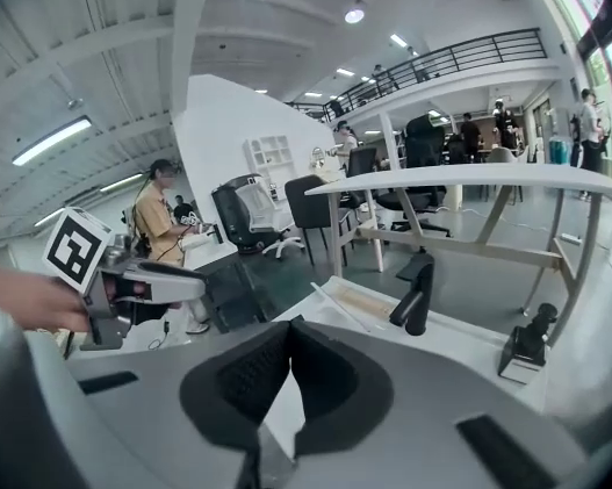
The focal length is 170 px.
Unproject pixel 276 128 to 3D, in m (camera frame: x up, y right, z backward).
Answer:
(2.596, -0.613, -3.423)

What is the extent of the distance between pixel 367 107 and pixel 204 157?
525.0cm

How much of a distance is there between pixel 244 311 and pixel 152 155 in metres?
4.324

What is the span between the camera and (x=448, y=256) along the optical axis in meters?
1.217

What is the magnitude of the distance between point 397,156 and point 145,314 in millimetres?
6336

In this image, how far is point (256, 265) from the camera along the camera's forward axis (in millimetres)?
1976

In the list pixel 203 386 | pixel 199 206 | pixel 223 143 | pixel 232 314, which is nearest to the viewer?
pixel 203 386

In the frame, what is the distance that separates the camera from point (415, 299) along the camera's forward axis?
0.271 meters

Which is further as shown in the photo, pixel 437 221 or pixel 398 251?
pixel 437 221

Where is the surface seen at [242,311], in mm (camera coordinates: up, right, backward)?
(-607, -560, -1450)

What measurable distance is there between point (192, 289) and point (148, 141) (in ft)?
14.077

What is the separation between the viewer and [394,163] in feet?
16.014

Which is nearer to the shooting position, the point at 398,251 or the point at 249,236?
the point at 398,251

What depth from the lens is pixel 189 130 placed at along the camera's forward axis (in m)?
2.031

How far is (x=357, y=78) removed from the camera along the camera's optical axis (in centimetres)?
472.4

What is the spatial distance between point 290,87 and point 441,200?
724.2 centimetres

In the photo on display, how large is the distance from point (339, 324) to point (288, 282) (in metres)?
1.118

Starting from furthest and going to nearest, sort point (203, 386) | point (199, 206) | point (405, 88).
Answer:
point (405, 88) > point (199, 206) > point (203, 386)

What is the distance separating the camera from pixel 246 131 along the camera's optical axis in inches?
118.01

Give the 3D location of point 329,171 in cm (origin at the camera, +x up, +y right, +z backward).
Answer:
(193.1, 63.4, -441.8)

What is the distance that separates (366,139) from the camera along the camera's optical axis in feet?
21.666

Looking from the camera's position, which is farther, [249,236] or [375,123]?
[375,123]

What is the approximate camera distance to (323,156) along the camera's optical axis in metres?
4.355
